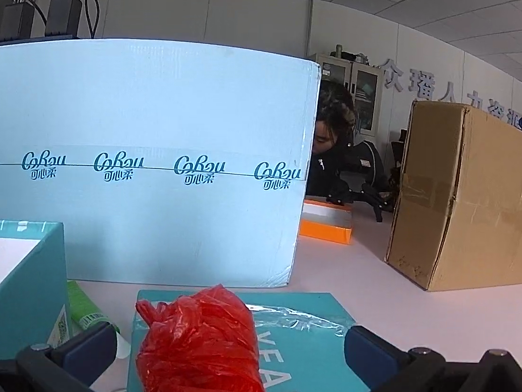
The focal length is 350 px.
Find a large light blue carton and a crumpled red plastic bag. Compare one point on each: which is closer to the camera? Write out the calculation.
Large light blue carton: pixel (117, 163), depth ~ 33.2 cm
Crumpled red plastic bag: pixel (201, 359), depth ~ 14.7 cm
Depths: 14.7 < 33.2
Closer to the camera: crumpled red plastic bag
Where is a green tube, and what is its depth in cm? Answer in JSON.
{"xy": [84, 309], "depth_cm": 29.5}
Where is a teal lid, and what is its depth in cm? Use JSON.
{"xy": [298, 354], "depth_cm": 23.7}
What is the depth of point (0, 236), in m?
0.201
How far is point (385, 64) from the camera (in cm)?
339.5
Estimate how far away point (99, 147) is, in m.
0.325
